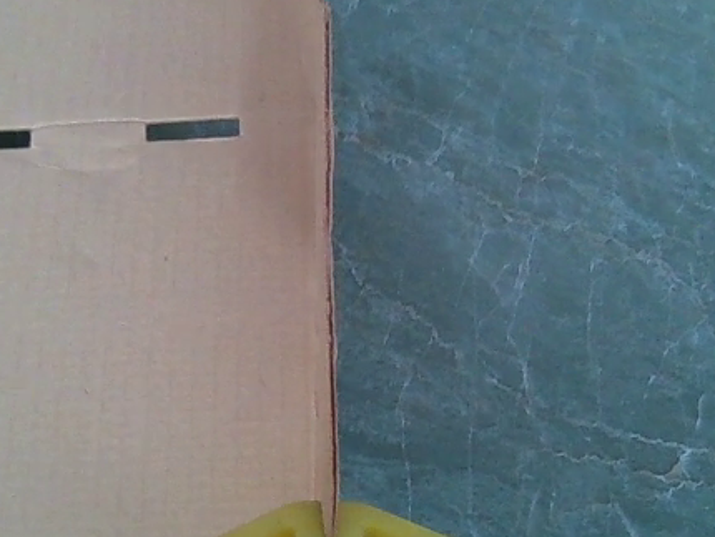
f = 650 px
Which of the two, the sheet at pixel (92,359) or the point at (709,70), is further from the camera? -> The point at (709,70).
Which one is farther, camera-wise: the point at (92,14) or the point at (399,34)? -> The point at (399,34).
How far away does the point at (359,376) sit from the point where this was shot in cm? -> 16.7 cm.
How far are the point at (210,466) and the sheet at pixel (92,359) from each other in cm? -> 3.3 cm.
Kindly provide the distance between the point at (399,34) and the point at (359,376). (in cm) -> 12.2 cm.
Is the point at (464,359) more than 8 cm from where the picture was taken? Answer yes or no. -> Yes.
